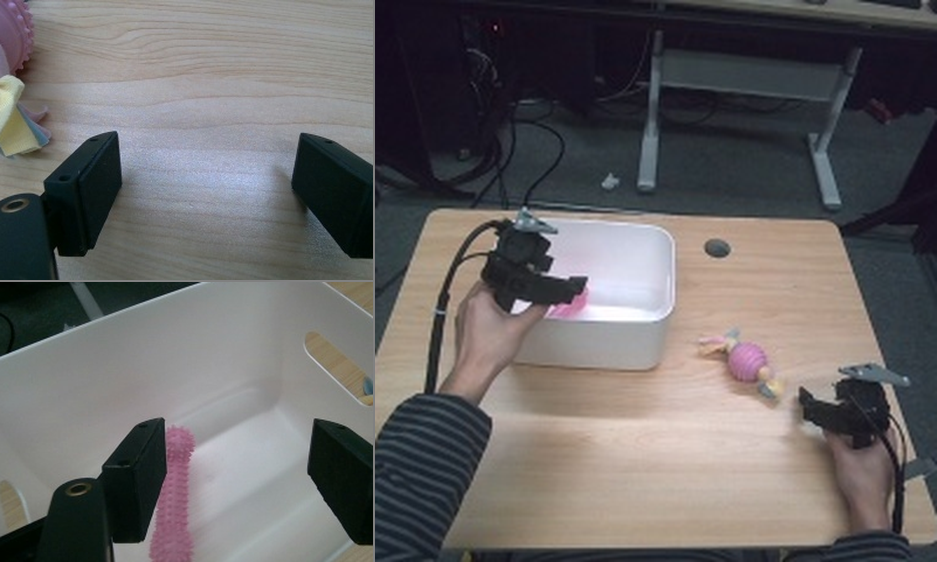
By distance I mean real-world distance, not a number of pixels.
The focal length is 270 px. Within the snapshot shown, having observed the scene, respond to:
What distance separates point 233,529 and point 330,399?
0.150m

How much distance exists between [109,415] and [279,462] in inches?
6.87

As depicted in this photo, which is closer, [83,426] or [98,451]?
[83,426]

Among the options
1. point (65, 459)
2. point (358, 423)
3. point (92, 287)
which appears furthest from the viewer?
point (92, 287)

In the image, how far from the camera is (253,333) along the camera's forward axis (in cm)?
25.5

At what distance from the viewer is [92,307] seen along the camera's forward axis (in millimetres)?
1413

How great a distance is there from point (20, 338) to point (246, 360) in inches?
56.67

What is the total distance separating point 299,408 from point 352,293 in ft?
0.911

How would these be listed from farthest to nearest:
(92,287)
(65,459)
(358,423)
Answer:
(92,287), (65,459), (358,423)

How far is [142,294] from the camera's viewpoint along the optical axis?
1509 mm

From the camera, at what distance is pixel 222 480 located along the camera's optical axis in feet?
0.887

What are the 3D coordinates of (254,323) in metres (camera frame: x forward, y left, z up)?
(0.245, -0.064, 0.092)

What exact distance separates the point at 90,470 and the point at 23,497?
0.279ft

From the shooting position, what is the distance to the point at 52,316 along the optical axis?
4.767 ft

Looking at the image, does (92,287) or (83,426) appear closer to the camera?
(83,426)

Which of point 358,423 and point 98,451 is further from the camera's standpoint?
point 98,451

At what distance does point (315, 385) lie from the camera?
24.5 centimetres

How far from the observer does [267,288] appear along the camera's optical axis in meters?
0.217

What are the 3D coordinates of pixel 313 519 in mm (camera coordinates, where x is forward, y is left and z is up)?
(247, -121, -94)

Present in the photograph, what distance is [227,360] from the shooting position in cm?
27.3

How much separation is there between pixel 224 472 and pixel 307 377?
0.408 ft

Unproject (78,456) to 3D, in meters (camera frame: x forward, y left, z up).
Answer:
(0.253, 0.097, -0.031)

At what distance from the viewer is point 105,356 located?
200mm
